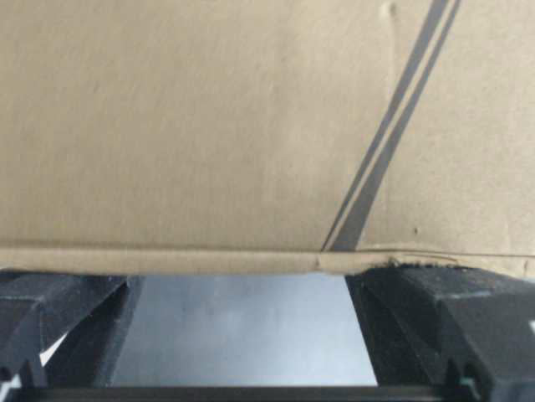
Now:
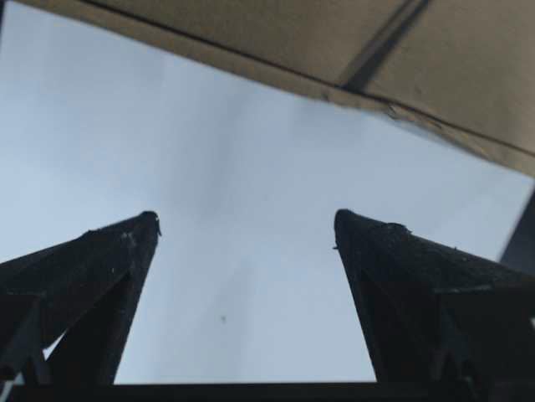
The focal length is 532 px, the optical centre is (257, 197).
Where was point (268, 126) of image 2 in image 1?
out of view
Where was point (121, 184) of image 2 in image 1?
out of view
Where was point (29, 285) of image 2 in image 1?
on the gripper
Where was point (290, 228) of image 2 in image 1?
out of view
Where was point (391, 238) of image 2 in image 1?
on the gripper
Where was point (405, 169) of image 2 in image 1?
out of view
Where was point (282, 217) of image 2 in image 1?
out of view
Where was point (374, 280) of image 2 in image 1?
on the gripper
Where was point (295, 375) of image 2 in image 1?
out of view
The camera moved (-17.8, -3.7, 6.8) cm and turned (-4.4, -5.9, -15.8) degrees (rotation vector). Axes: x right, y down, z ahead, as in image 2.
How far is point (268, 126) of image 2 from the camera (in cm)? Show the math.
Match in image 1: out of view, so can't triangulate
Depth by eye: about 20.2 cm
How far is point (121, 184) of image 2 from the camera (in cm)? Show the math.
Match in image 1: out of view, so can't triangulate
Depth by eye: about 21.1 cm
